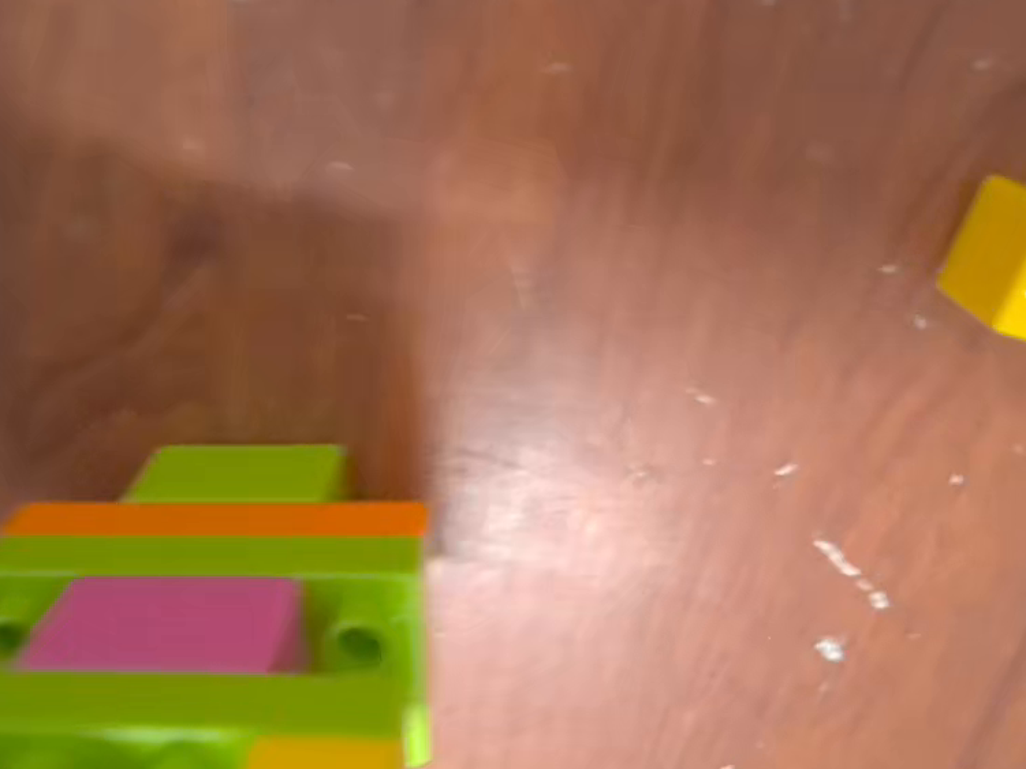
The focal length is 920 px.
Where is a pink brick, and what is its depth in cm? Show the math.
Position in the image: (126, 624)
Edges: (37, 625), (301, 625)
Apparent size = 301 - 37 = 264 px
Physical size ≈ 3.2 cm
Depth = focal length * physical size / apparent size = 920 * 3.2 / 264 = 11.2 cm
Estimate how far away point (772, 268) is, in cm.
13.8
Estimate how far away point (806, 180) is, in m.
0.132
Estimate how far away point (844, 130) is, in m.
0.129
